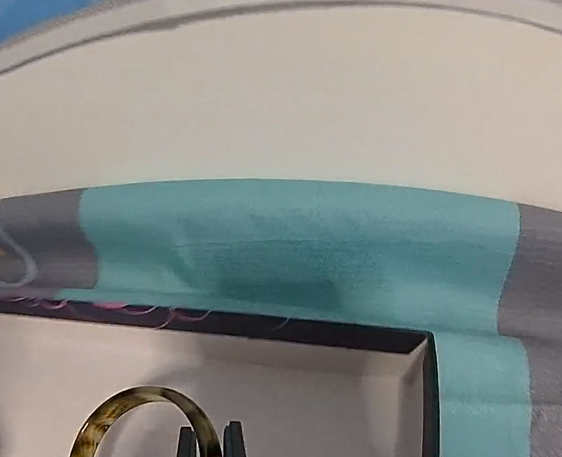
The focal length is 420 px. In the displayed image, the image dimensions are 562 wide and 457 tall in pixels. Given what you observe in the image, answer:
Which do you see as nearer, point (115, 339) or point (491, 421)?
point (491, 421)

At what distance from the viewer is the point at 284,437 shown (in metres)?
0.150

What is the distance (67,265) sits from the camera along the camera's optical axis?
0.272 metres

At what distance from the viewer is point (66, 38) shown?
0.659 ft

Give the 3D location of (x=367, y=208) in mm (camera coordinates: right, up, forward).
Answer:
(44, 12, 213)

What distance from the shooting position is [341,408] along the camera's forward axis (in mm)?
158

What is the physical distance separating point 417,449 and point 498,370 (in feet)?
0.198

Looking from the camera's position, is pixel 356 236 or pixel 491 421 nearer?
pixel 491 421

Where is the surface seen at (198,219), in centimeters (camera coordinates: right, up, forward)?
(-4.6, 0.6, 23.3)

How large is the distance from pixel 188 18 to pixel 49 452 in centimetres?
21.7

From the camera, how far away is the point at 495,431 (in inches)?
5.59

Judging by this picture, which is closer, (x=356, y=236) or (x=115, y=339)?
(x=115, y=339)

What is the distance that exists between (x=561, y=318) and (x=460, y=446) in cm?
11.7

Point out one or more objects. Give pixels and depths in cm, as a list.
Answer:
- open box [427,410]: 13.1 cm

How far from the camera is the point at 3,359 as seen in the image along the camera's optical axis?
191 millimetres

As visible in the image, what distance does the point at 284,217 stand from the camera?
8.74 inches

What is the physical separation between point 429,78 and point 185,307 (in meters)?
0.156

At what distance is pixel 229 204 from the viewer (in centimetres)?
22.8
